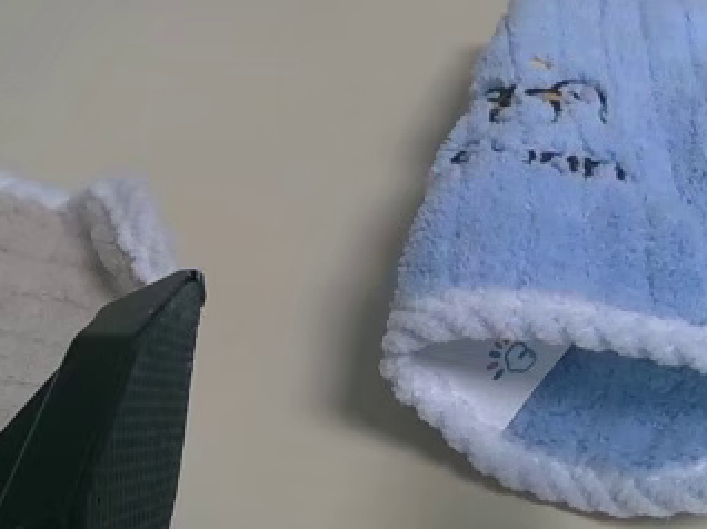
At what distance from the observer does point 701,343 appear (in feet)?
0.532

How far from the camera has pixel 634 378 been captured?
0.614 feet

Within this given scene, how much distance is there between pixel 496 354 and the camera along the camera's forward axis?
7.38 inches

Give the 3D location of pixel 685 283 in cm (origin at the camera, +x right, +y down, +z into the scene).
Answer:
(6.7, 0.4, 17.4)

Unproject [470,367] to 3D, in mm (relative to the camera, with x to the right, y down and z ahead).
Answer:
(25, 22, 188)

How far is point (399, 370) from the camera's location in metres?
0.184

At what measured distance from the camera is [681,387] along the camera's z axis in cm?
18.4

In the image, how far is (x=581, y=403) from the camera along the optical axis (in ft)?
0.622

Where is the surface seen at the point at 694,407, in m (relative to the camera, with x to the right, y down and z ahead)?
(0.072, 0.030, 0.183)

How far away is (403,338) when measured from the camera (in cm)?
17.7

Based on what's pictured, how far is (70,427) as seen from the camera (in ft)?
0.293

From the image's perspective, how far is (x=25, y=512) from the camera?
0.080m
